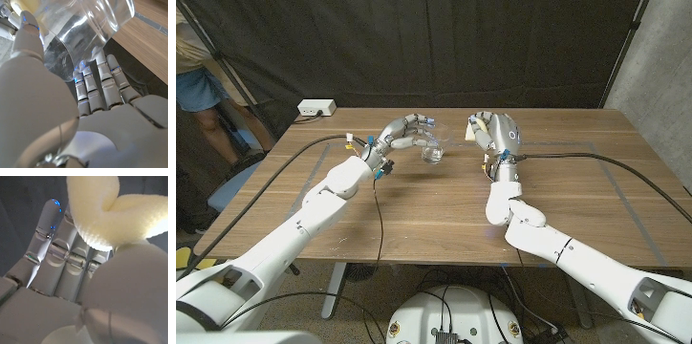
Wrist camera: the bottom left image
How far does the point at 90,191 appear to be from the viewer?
7.3 cm

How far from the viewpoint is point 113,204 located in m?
0.080

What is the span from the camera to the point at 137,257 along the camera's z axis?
0.066 meters

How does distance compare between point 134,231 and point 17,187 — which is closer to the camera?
point 134,231

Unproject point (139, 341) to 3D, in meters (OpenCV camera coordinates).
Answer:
(0.018, 0.025, 0.048)

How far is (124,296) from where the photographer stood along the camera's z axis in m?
0.056

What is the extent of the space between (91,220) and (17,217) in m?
0.493

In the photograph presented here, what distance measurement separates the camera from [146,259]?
2.52 inches

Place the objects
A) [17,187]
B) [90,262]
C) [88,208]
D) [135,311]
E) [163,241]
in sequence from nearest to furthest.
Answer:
[135,311] < [88,208] < [90,262] < [17,187] < [163,241]

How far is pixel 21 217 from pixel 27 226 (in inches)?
1.29

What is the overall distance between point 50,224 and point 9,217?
0.456 m

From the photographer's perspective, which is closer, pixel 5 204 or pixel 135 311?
pixel 135 311

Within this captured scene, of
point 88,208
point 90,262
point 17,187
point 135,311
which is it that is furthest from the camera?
point 17,187

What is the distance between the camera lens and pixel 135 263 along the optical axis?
6.4 cm

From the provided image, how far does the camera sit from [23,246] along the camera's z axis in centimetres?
54.9

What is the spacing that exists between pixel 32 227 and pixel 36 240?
0.447 meters

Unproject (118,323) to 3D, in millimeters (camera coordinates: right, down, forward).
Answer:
(12, 20, 50)

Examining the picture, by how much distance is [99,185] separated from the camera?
74 millimetres

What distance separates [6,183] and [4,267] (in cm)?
31.2

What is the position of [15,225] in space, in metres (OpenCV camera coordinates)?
(-0.251, -0.117, 0.500)

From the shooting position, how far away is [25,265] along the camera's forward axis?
0.098 meters

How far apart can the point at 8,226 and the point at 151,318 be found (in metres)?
0.553

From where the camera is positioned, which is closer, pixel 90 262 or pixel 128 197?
pixel 128 197
